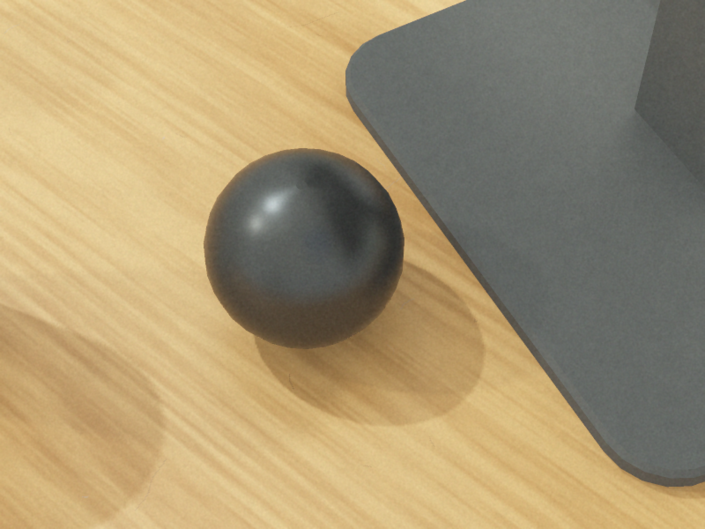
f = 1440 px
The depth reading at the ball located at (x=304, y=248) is 44.5cm.
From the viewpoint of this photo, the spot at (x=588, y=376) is 47.6cm away.
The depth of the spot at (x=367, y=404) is 48.2cm.
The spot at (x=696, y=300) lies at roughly 49.4cm from the camera.
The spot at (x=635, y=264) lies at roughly 50.3cm from the camera.
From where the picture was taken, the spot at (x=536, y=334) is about 48.6cm away.
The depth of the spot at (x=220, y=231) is 45.8cm.
